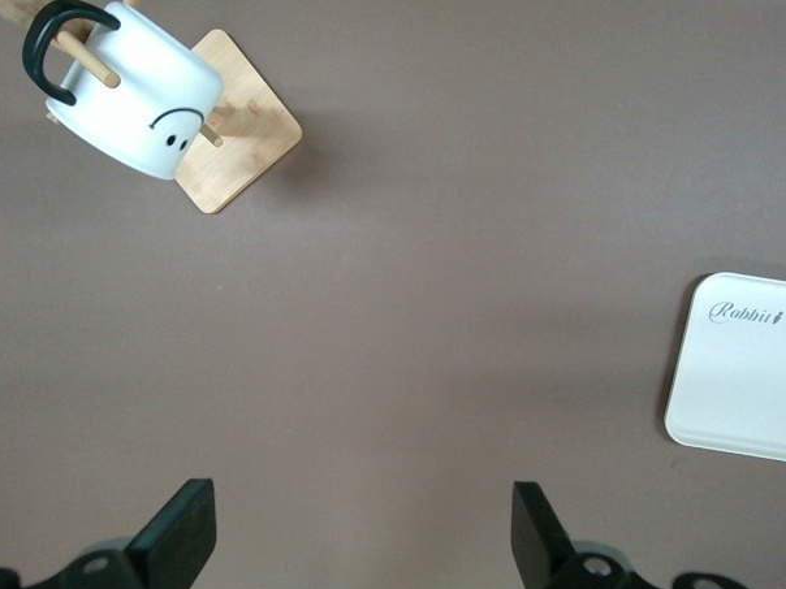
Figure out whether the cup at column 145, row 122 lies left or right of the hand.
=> left
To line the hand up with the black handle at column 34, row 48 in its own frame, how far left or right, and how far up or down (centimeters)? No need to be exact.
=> left: 21 centimeters and up: 21 centimeters
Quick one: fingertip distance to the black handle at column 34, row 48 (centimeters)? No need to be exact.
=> 34 centimeters
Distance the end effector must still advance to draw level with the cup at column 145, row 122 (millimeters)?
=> 198 millimeters
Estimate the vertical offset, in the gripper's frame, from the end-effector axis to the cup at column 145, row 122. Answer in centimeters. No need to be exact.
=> up: 18 centimeters
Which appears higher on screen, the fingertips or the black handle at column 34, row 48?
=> the black handle at column 34, row 48
